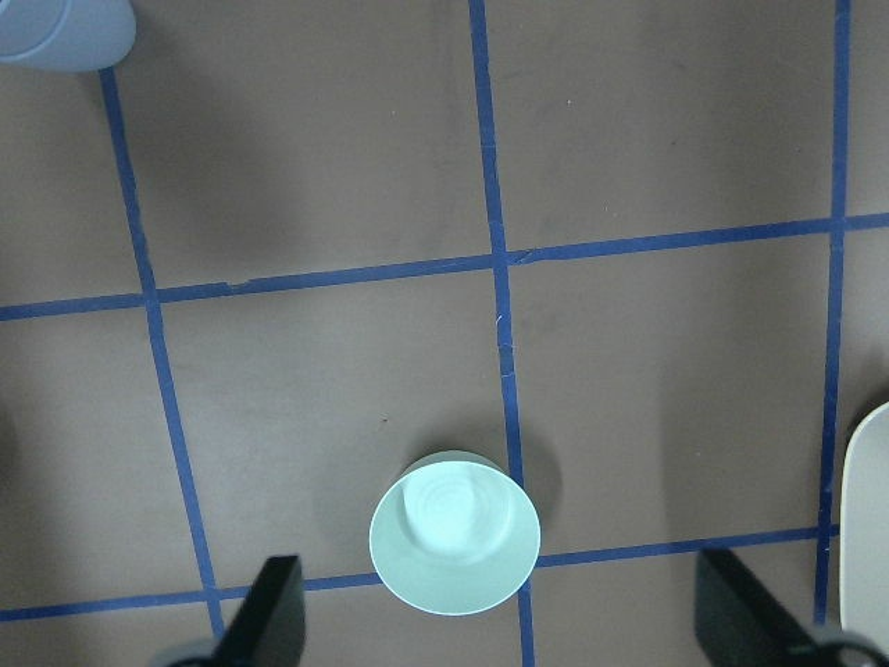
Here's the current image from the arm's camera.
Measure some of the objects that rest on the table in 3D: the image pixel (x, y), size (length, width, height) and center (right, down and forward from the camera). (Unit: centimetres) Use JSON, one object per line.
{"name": "mint green cup", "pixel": [453, 535], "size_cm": [11.7, 11.2, 4.2], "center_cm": [1.0, 14.3, 47.2]}

